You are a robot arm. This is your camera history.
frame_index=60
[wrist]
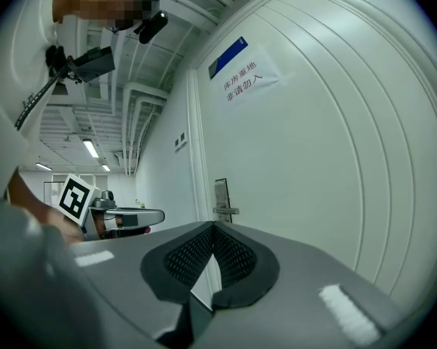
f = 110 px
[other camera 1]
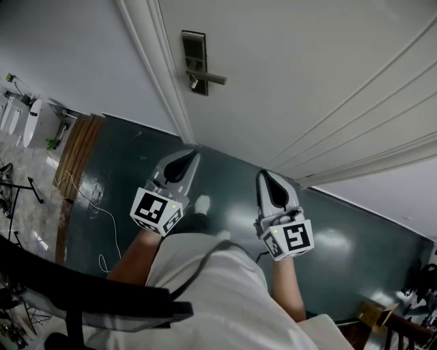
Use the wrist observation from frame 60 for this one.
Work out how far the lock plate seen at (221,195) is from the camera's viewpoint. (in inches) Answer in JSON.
{"value_in": 19.9}
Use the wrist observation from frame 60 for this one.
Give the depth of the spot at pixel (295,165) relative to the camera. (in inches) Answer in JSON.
{"value_in": 11.3}
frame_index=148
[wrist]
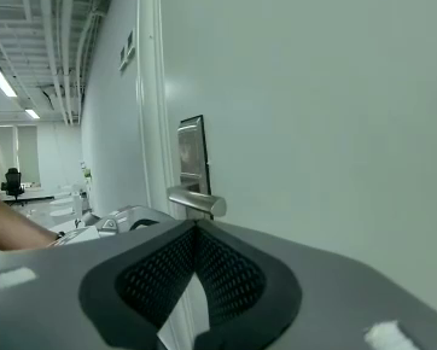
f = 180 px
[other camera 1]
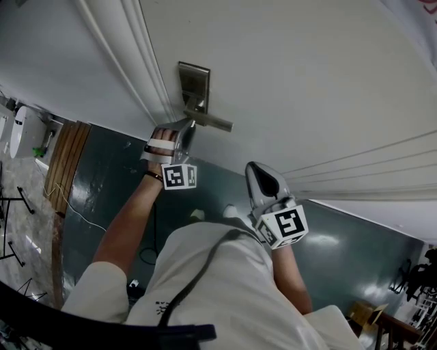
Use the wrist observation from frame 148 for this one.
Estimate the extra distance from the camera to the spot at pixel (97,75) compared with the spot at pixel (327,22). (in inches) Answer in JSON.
{"value_in": 42.4}
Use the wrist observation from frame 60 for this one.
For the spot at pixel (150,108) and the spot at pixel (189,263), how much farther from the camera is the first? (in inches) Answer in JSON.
{"value_in": 47.9}
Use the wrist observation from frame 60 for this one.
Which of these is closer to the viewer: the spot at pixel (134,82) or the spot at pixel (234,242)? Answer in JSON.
{"value": "spot at pixel (234,242)"}
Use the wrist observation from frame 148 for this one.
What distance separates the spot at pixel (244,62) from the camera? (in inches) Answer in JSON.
{"value_in": 8.1}
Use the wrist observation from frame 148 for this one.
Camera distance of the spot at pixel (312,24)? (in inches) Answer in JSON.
{"value_in": 5.3}
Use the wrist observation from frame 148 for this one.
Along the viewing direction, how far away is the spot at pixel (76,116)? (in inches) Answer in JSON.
{"value_in": 142.4}
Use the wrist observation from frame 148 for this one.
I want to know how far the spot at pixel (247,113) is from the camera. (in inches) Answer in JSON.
{"value_in": 8.8}
